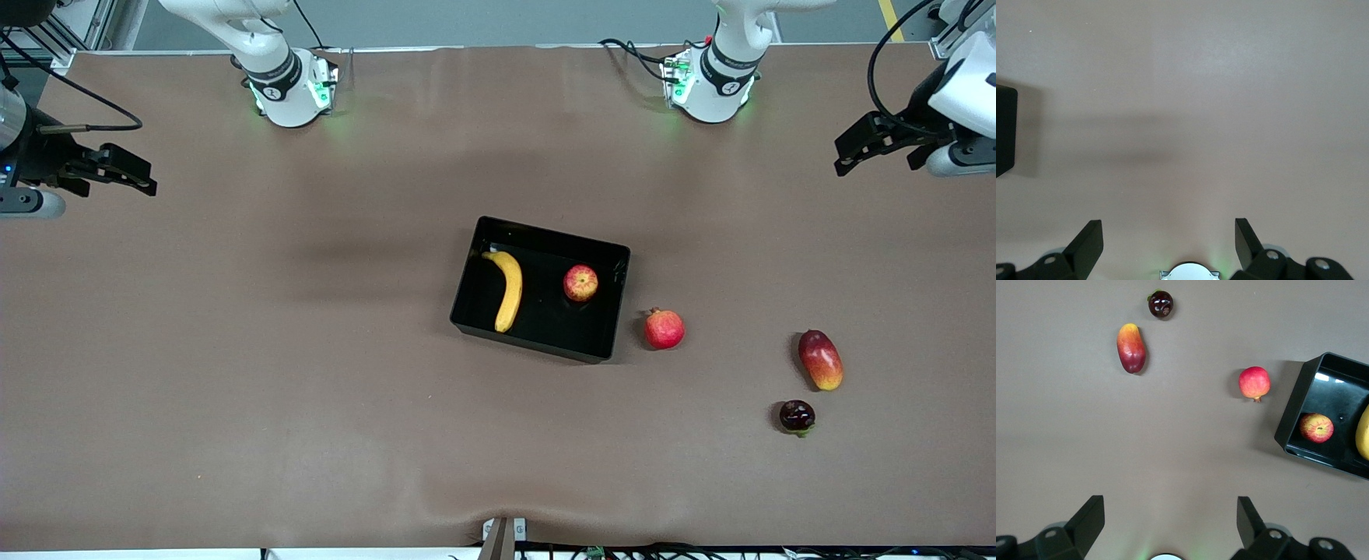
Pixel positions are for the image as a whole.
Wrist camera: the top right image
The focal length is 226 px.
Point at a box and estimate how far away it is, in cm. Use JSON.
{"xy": [1003, 128], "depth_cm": 54.3}
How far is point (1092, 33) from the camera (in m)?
0.536
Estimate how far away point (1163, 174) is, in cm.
62.4
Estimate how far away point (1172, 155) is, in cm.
61.1
